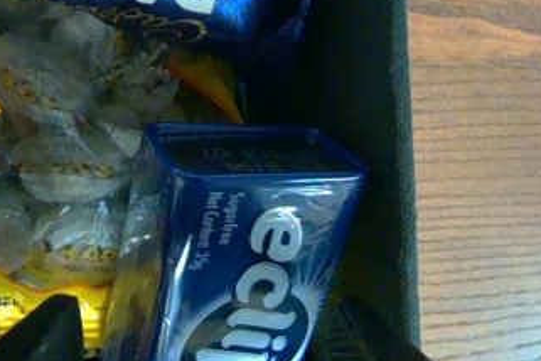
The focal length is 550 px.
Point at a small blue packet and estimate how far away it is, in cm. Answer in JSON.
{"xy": [248, 189], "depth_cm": 9.0}
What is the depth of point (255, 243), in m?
0.09
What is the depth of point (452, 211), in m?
0.19
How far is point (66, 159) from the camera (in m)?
0.11
